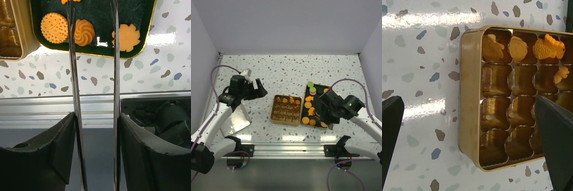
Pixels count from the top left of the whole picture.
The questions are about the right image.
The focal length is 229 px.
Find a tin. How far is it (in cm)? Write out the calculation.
Position in the image: (471, 96)
Edges: (519, 164), (522, 28)
Apparent size = √((522 − 519)² + (164 − 28)²) = 136 px
True size ≈ 18.0 cm
Distance = focal length × true size ÷ apparent size = 229 × 18.0 ÷ 136 = 30.3 cm
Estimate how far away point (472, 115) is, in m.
0.28
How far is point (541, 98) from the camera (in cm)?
13.8
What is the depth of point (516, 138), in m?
0.33
